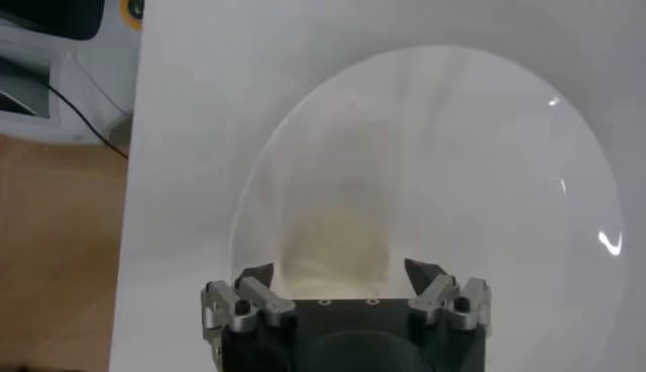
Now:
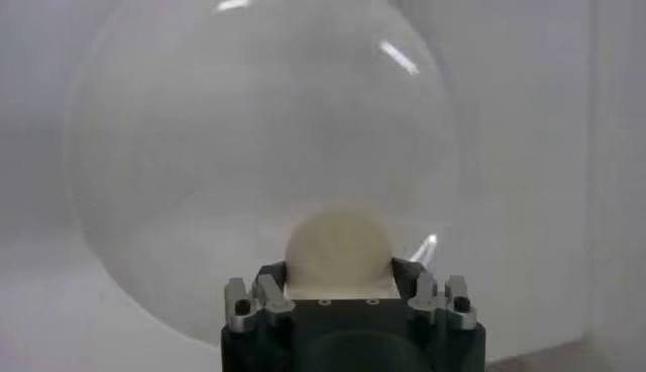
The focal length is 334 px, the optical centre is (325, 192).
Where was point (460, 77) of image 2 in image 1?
[626, 192]
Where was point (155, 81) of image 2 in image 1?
[326, 160]
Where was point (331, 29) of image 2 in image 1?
[508, 130]
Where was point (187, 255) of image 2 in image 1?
hidden
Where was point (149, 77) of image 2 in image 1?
[322, 156]
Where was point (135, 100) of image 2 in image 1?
[304, 177]
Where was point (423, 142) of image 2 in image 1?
[579, 260]
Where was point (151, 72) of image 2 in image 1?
[325, 151]
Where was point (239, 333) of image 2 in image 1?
on the gripper
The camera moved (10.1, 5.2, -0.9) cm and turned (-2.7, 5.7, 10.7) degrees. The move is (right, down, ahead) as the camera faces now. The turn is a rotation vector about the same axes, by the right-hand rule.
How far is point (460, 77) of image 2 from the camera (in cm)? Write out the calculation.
Same point in image 1: (626, 192)
Lens distortion: small
With the camera's turn undone = (626, 192) rotated by (2.7, -5.7, -10.7) degrees = (566, 128)
Parallax in x = 566 - 460 = 106 px
Pixels from centre = 566 - 325 = 241 px
Depth = (focal length * move right - pixels from centre * move ahead) / parallax = (334 * 10.1 - 241 * (-0.9)) / 106 = (3373.4 - (-216.9)) / 106 = 3590.3 / 106 = 33.9 cm
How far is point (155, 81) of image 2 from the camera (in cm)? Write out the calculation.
Same point in image 1: (326, 160)
Lens distortion: small
With the camera's turn undone = (326, 160) rotated by (2.7, -5.7, -10.7) degrees = (285, 147)
Parallax in x = 285 - 155 = 130 px
Pixels from centre = 285 - 325 = -40 px
Depth = (focal length * move right - pixels from centre * move ahead) / parallax = (334 * 10.1 - (-40) * (-0.9)) / 130 = (3373.4 - 36) / 130 = 3337.4 / 130 = 25.7 cm
